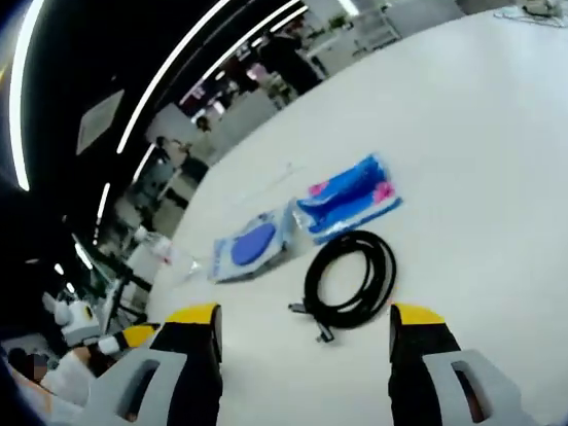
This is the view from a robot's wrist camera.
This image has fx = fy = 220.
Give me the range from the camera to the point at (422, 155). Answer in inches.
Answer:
It's about 9.6 in away.
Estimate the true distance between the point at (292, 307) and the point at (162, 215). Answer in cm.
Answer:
Straight line: 500.0 cm.
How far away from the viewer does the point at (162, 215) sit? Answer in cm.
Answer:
The point at (162, 215) sits about 438.3 cm away.
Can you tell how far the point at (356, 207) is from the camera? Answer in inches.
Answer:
The depth is 10.6 in.
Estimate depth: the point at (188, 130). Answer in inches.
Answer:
174.9 in.
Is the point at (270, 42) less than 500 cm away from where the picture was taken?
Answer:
yes
